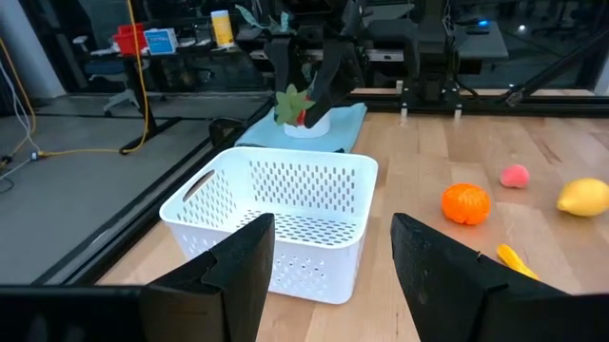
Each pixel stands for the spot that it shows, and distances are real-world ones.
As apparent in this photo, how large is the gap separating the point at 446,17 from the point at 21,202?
8.802 feet

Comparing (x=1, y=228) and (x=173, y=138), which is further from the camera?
(x=173, y=138)

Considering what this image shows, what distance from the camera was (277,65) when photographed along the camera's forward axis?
0.302 meters

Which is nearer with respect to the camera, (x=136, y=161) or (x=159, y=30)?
(x=159, y=30)

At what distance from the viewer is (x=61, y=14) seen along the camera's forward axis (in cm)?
350.4

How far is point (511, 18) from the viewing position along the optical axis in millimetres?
2927

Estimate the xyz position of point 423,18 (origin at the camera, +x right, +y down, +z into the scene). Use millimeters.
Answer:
(217, -291, 570)

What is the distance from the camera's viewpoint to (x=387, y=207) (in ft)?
1.319

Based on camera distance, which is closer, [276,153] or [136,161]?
[276,153]

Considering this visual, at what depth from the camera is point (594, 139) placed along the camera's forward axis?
51.5 cm

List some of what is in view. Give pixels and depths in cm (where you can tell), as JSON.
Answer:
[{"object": "strawberry", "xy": [293, 105], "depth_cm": 28.2}, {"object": "tub", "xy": [277, 218]}]

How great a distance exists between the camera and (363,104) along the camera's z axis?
701mm

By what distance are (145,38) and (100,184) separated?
1.083 meters

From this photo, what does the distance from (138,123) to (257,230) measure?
3.527 metres

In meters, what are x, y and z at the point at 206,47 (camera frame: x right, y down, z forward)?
(-0.675, -0.848, 2.040)

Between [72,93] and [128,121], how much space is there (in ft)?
4.896

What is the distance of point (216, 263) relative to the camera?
6.8cm

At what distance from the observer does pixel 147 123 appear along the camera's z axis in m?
2.729
